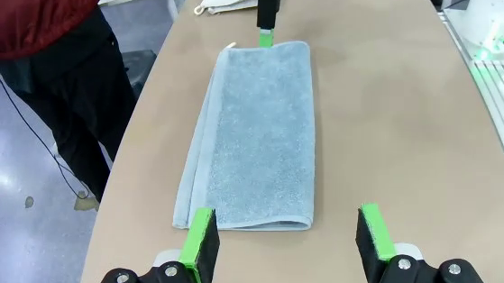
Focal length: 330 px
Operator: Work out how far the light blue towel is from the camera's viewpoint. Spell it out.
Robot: Forty-three centimetres.
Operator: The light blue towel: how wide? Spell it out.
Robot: Eighteen centimetres.
